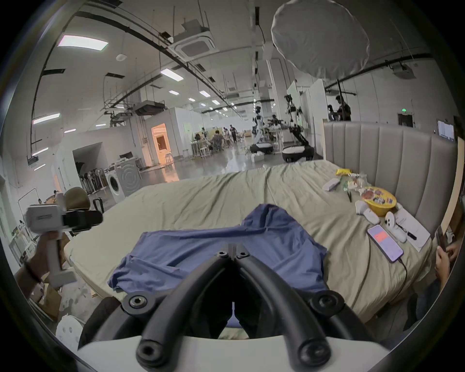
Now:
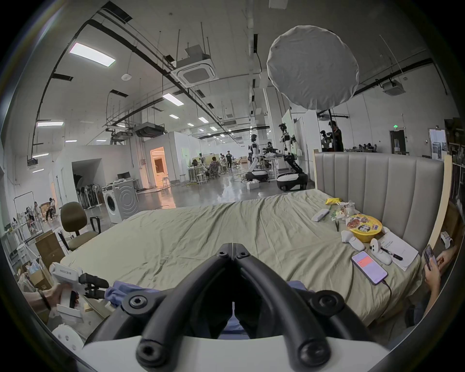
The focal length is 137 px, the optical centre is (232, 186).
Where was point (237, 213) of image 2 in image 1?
[243, 181]
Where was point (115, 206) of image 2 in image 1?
[118, 186]
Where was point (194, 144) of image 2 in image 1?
[196, 119]
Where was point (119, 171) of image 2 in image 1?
[121, 152]
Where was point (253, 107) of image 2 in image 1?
[257, 79]
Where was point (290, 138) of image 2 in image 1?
[296, 109]
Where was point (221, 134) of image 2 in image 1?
[224, 108]
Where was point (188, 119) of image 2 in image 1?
[188, 94]
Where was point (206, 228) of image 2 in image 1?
[210, 198]
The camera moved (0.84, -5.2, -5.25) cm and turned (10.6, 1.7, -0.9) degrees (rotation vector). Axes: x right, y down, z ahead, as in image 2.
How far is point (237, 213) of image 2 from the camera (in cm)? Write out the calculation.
Same point in image 1: (243, 181)
Lens distortion: small
Without the rotation = (243, 181) rotated by (-10.6, -1.7, 0.9) degrees = (239, 207)
Parallax in y = 207 - 213 = -6 px, too small to triangulate
Depth ≈ 99.0 cm
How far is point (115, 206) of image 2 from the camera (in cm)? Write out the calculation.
Same point in image 1: (118, 186)
Lens distortion: too large to triangulate
Depth ≈ 209.1 cm
